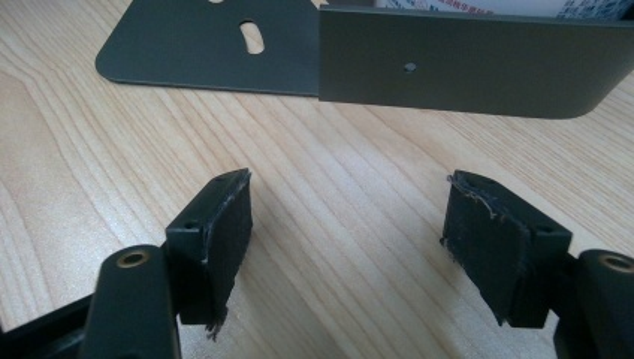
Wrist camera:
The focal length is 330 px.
foreground pick, the surface at 59,253 vs the surface at 582,115: The surface at 59,253.
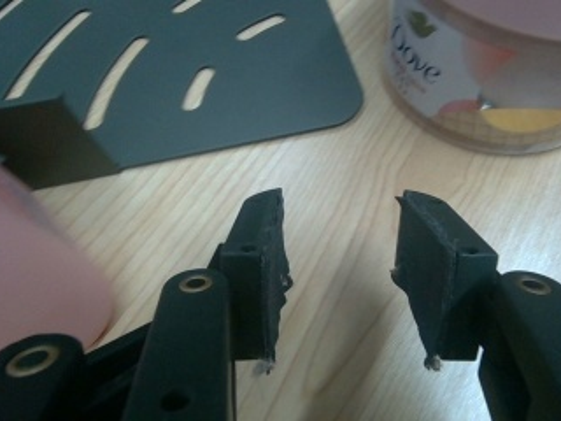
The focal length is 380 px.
foreground pick, the surface at 120,130 vs the surface at 432,67: The surface at 432,67.
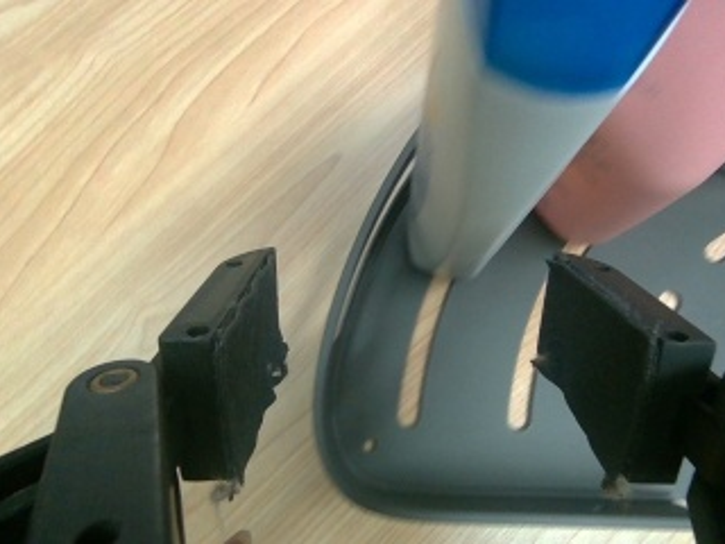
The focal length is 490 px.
foreground pick, the surface at 279,141 vs the surface at 696,411: The surface at 696,411.
